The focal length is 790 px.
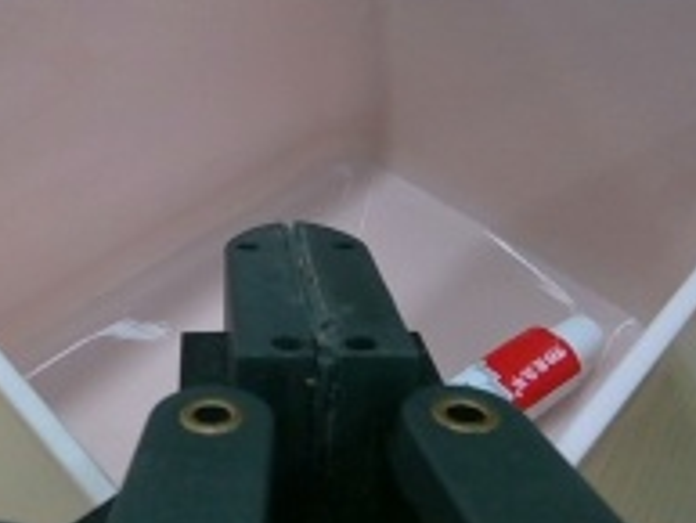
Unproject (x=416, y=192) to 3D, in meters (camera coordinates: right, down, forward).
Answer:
(0.026, -0.028, 0.325)

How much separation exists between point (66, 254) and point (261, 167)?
0.284ft

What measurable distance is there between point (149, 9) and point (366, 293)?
0.164 m

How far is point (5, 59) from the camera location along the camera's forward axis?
0.193 m

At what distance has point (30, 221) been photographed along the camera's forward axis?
225 millimetres

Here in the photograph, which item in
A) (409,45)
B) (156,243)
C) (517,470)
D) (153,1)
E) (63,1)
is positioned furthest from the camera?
(409,45)

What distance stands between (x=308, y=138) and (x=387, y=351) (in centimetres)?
23.9

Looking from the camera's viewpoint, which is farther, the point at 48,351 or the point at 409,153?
the point at 409,153

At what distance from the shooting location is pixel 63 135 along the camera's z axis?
0.721 feet

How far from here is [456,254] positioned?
0.302 m

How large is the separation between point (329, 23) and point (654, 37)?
0.358ft

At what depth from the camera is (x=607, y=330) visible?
287mm

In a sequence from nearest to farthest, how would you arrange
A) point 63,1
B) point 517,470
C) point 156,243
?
point 517,470 → point 63,1 → point 156,243

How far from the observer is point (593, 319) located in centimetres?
28.9

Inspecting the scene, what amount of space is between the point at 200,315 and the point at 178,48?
0.088 m

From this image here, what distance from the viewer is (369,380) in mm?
81

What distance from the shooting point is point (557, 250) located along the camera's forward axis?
301mm

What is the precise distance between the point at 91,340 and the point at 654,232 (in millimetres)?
190

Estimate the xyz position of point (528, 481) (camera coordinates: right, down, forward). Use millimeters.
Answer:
(14, 17, 65)

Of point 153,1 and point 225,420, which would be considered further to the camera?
point 153,1

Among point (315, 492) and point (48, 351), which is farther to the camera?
point (48, 351)

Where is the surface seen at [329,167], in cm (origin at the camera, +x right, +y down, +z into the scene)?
(-0.8, -3.9, 32.4)

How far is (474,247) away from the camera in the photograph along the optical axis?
30.6 centimetres
